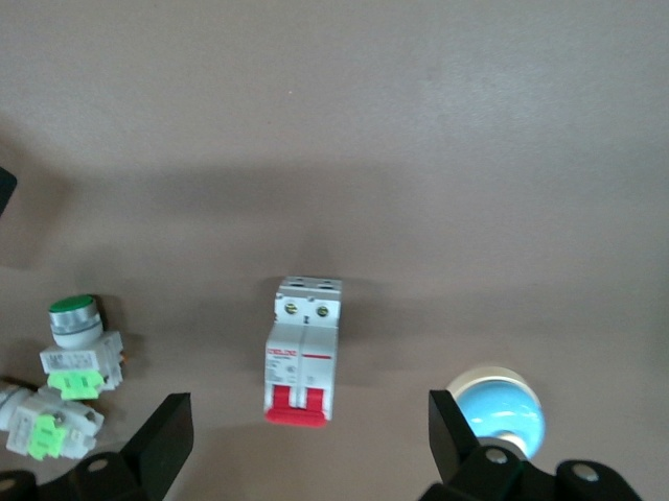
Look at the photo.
Which side of the circuit breaker, left or right, should a spoon go if it must sit between the circuit breaker and the blue dome in the picture?
(A) right
(B) left
Answer:
A
Panning a tight window horizontally from the blue dome toward the circuit breaker: is that a pan to the right or left?
(A) right
(B) left
Answer:
B
